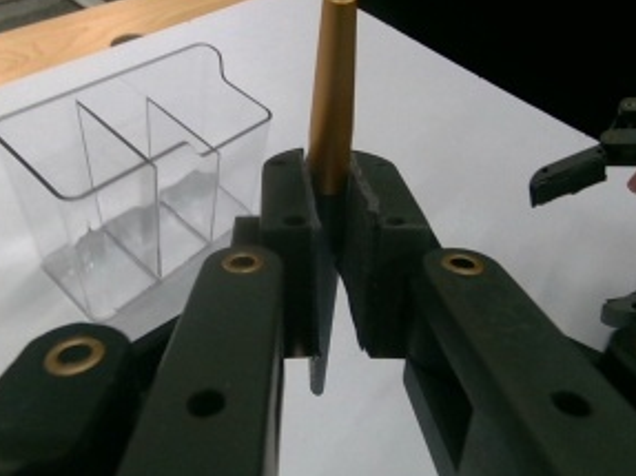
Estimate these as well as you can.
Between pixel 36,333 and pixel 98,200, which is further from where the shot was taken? Pixel 36,333
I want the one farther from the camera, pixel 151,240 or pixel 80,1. Pixel 80,1
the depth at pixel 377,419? 262mm
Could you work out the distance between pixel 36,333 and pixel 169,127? 132mm
